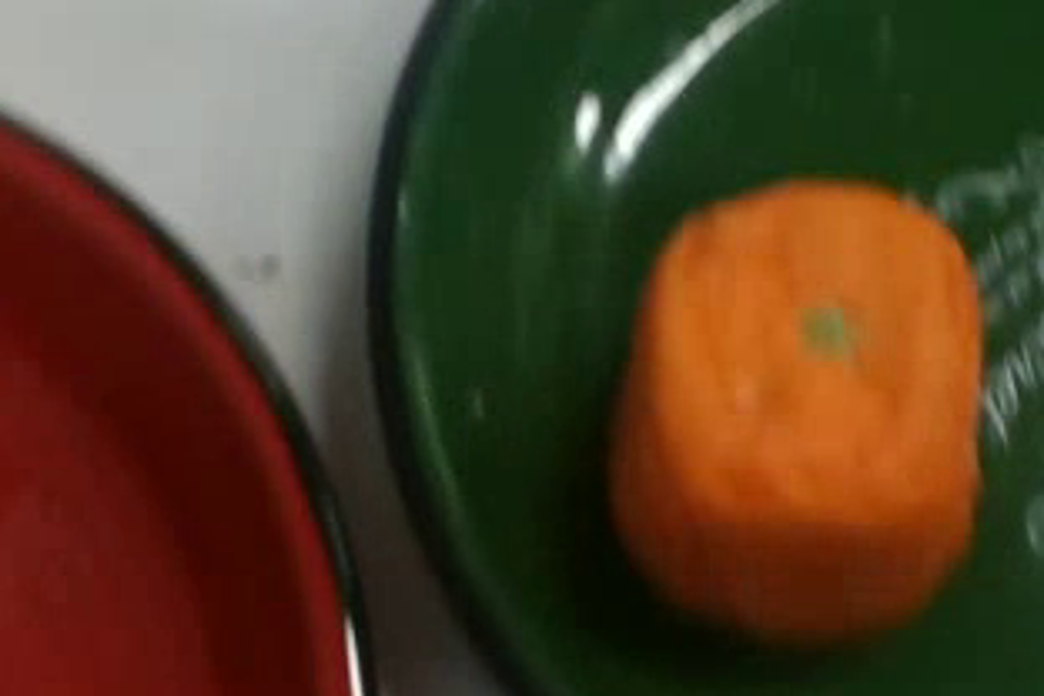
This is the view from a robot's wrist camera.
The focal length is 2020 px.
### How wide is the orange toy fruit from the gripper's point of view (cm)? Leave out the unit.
5.2

